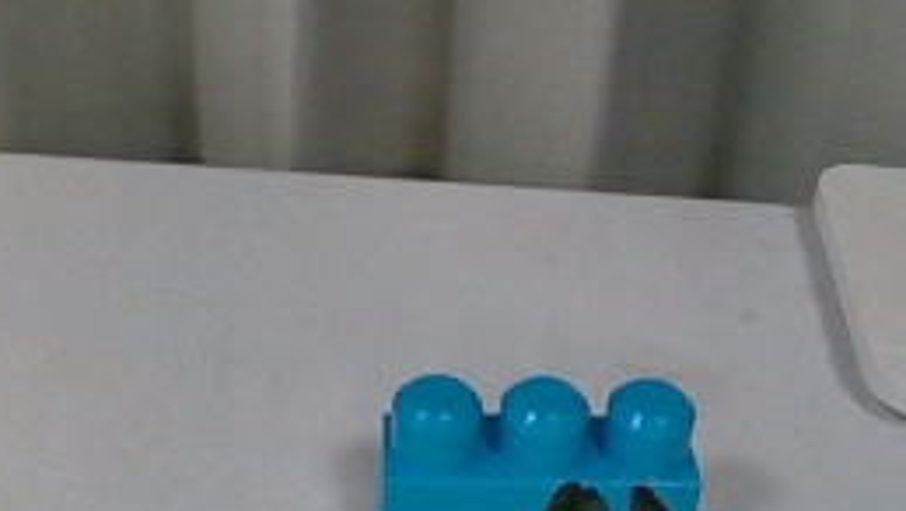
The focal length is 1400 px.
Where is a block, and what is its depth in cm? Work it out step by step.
Position in the image: (470, 477)
Edge pixels: (383, 474), (697, 474)
Size in pixels = 697 - 383 = 314 px
Physical size ≈ 9.6 cm
Depth = focal length * physical size / size in pixels = 1400 * 9.6 / 314 = 42.8 cm
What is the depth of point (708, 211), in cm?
66.2
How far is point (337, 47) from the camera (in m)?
0.672
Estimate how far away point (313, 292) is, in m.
0.580
